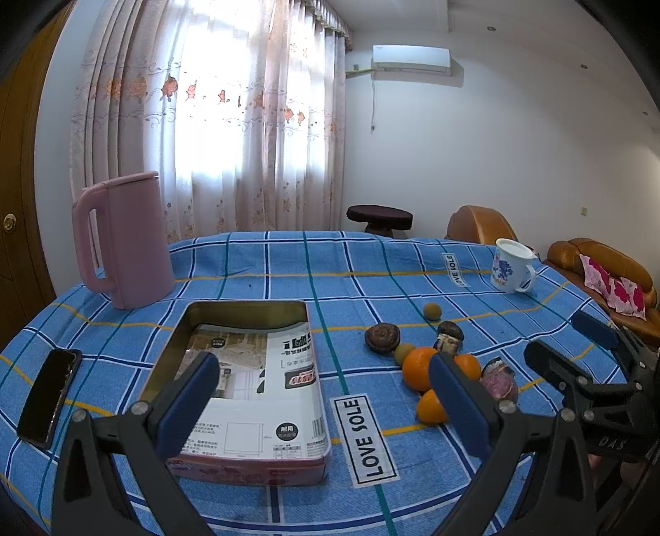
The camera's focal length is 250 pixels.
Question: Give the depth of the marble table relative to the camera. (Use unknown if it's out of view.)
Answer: unknown

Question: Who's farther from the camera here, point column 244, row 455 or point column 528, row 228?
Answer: Point column 528, row 228, I'd say.

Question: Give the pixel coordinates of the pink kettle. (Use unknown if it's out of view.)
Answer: column 124, row 241

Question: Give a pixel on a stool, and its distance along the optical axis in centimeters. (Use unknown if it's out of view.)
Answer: column 380, row 219, 206.6 cm

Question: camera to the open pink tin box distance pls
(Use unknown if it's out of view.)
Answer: It's about 23.2 cm away.

